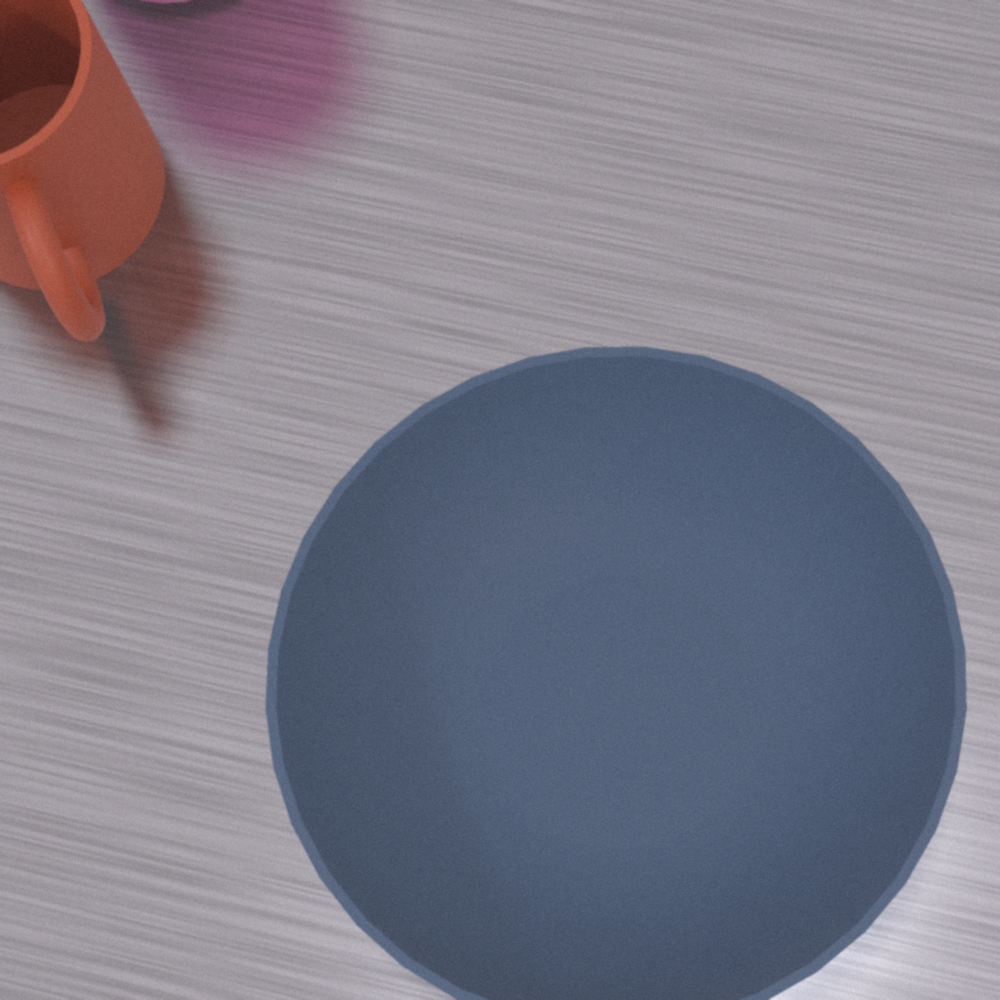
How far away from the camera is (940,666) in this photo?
74.9cm

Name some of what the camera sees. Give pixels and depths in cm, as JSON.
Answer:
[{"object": "mug", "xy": [70, 160], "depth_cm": 77.5}]

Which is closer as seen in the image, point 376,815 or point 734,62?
point 376,815

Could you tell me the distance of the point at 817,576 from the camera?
2.576 feet

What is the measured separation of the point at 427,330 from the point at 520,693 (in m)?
0.118

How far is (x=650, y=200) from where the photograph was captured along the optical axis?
2.745 ft

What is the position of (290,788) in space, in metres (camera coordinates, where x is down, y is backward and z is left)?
(0.079, -0.749, 0.057)

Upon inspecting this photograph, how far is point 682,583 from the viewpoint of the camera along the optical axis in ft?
2.623

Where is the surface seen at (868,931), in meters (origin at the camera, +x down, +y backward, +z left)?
(0.122, -0.772, -0.104)

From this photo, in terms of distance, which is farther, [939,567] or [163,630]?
[163,630]

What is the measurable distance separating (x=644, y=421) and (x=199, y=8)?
0.207 metres

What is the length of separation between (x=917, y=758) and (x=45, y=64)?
1.123 ft

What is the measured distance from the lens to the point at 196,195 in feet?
2.793

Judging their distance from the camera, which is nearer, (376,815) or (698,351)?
(376,815)

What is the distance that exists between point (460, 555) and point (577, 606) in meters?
0.037

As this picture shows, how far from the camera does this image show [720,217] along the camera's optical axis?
2.733ft

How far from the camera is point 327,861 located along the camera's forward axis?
0.745 m

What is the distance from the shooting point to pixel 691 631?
0.795 m
